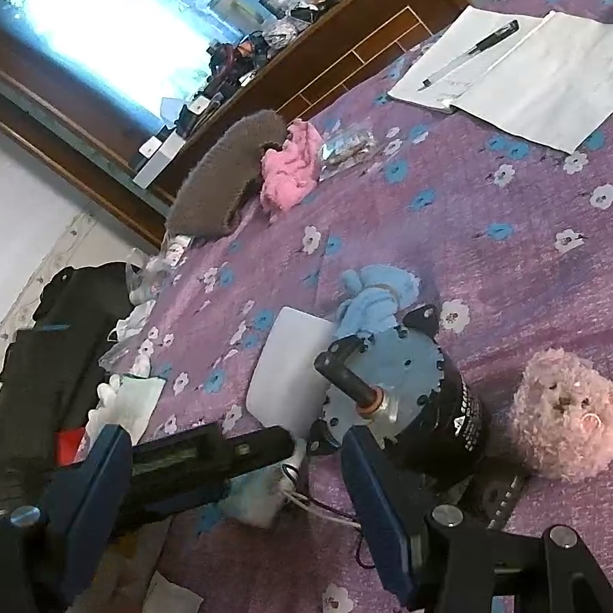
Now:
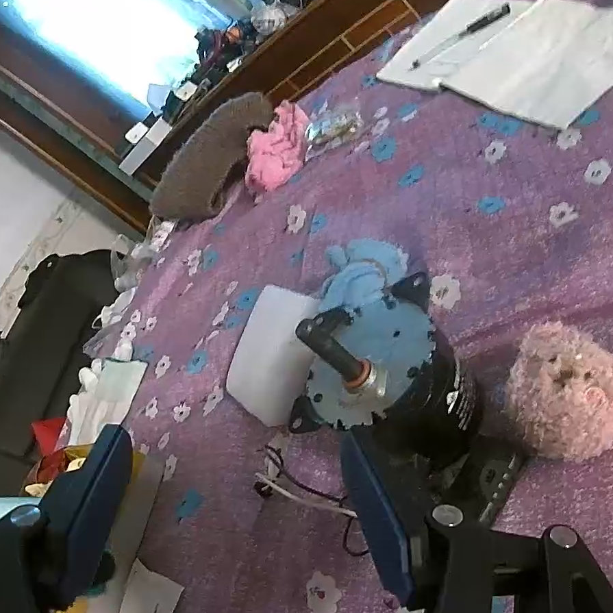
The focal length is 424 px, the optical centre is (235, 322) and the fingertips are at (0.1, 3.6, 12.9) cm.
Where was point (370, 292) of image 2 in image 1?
[384, 317]
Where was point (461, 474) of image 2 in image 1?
[466, 493]
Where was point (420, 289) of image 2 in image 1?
[430, 320]
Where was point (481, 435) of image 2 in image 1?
[485, 456]
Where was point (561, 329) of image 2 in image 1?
[562, 357]
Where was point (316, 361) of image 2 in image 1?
[332, 388]
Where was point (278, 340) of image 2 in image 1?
[295, 362]
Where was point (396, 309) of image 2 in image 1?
[408, 338]
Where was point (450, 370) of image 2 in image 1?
[457, 397]
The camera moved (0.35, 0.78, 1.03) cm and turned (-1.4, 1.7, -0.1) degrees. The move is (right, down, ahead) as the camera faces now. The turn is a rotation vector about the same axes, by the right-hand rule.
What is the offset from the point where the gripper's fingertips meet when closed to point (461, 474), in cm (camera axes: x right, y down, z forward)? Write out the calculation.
Same point in image 1: (466, 493)
Lens distortion: too large to triangulate
Estimated depth ~ 13.0 cm
Right of the camera ~ 8.1 cm
Down from the camera ~ 5.5 cm
From the fingertips = (right, down, depth) - fingertips = (8.1, 5.5, 13.0) - (0.1, 3.6, 12.9) = (8.0, 1.9, 0.1) cm
Between the fingers? no
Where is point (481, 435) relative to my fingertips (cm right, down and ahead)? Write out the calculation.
Same point in image 1: (485, 456)
Lens distortion: too large to triangulate
Estimated depth ~ 13.5 cm
Right of the camera ~ 9.2 cm
Down from the camera ~ 4.3 cm
From the fingertips = (right, down, depth) - fingertips = (9.2, 4.3, 13.5) - (0.1, 3.6, 12.9) = (9.1, 0.7, 0.6) cm
Between the fingers? no
